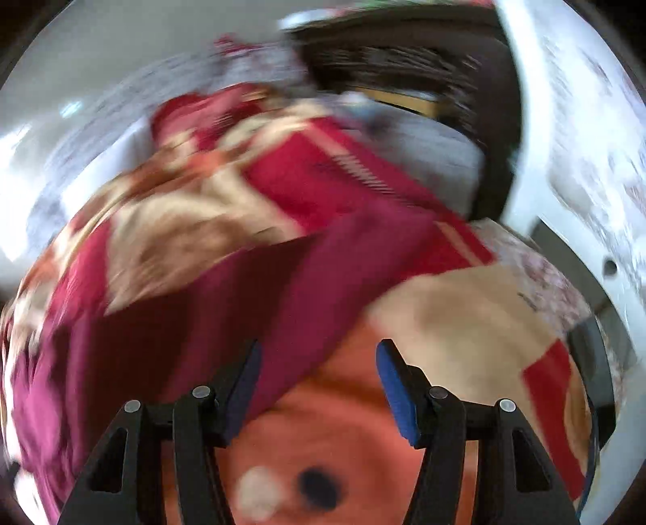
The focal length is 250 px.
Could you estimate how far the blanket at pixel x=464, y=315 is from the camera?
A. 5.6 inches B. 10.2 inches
A
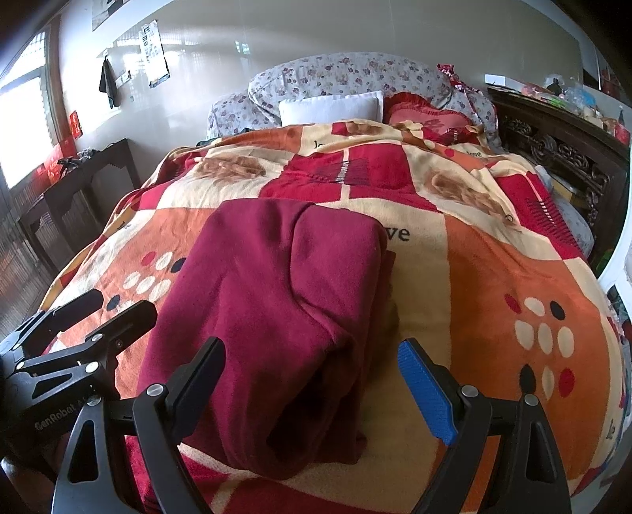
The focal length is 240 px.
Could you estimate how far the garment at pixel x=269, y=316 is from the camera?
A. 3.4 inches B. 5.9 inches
B
